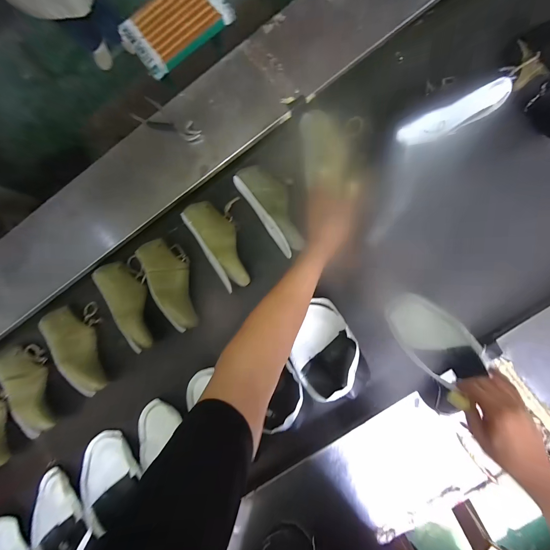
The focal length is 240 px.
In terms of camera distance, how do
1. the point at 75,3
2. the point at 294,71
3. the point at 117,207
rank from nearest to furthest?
the point at 294,71
the point at 117,207
the point at 75,3

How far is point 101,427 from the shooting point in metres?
0.645

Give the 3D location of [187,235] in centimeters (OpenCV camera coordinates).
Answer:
(-23.2, -10.6, 64.2)

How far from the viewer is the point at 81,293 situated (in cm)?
67.3

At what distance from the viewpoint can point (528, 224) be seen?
52.5 cm

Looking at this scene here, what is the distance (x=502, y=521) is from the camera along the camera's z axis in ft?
3.598

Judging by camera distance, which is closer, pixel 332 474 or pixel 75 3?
pixel 332 474

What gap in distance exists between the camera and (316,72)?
0.570 metres

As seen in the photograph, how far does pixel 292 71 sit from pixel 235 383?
2.266 feet

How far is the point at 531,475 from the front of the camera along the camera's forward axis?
29.9cm

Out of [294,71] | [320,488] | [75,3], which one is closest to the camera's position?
[320,488]

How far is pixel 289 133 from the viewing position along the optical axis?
0.597 metres

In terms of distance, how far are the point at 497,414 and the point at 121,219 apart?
1.091 m

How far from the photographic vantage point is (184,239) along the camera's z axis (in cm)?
63.9

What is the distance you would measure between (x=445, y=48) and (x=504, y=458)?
842mm

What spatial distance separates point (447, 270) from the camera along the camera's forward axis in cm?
57.6

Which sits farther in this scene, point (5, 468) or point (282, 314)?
point (5, 468)

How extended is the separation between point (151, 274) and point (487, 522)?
181.6 cm

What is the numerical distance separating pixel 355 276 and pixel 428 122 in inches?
14.88

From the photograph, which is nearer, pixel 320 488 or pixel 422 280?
pixel 320 488

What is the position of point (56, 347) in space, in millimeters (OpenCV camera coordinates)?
(-540, 179, 599)

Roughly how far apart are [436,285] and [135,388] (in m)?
0.808

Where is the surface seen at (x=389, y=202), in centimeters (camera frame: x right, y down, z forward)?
(28.6, -18.2, 60.7)
